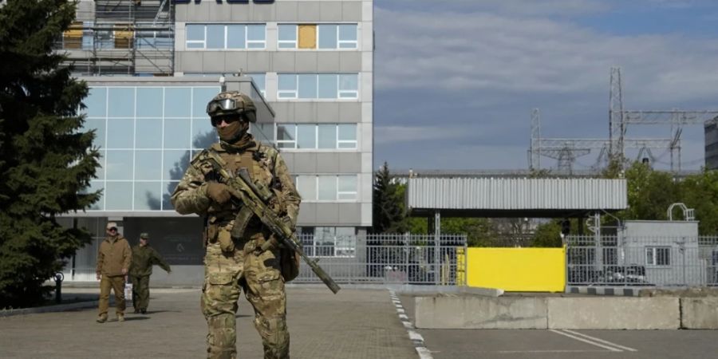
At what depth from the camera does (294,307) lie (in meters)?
24.8

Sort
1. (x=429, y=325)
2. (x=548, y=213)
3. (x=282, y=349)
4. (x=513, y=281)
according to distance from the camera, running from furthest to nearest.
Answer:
(x=548, y=213) → (x=513, y=281) → (x=429, y=325) → (x=282, y=349)

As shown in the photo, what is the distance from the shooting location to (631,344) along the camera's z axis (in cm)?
1423

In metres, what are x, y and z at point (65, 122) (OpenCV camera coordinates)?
(-6.62, -1.29, 22.38)

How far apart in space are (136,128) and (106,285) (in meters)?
24.5

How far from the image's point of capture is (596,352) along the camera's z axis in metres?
13.0

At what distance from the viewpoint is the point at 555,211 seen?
48.6m

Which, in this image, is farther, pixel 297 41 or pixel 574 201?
pixel 297 41

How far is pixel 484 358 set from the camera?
1208cm

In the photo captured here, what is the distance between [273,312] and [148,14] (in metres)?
53.9

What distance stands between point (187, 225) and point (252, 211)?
125ft

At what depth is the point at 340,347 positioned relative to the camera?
13.1 m

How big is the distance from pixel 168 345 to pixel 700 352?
7.00 m

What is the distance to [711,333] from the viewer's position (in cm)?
1631

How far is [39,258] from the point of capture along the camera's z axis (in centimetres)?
2138

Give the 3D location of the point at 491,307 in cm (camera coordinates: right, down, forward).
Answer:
(231, 224, 1736)

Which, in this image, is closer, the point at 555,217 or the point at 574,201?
the point at 574,201

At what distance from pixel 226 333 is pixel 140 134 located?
3570 cm

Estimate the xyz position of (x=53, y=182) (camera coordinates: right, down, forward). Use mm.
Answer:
(-6649, 61, 21594)

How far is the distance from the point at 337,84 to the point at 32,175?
33.1 meters

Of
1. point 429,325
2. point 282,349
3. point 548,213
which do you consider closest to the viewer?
point 282,349

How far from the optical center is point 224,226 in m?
6.80

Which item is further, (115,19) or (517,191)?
(115,19)
